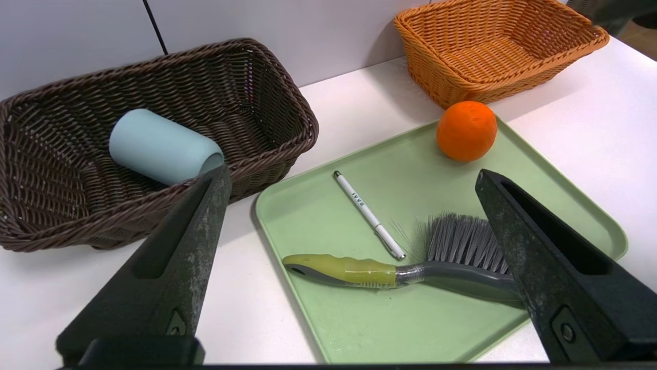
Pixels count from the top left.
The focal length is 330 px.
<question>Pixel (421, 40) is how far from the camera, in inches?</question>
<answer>about 18.5in</answer>
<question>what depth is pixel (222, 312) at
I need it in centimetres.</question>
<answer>about 33.1cm</answer>
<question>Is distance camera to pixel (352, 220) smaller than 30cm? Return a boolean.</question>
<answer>false</answer>
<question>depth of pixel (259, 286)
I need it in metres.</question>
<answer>about 0.348m</answer>
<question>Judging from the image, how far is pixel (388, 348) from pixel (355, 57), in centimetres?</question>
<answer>about 43.0cm</answer>
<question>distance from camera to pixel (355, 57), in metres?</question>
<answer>about 0.541m</answer>
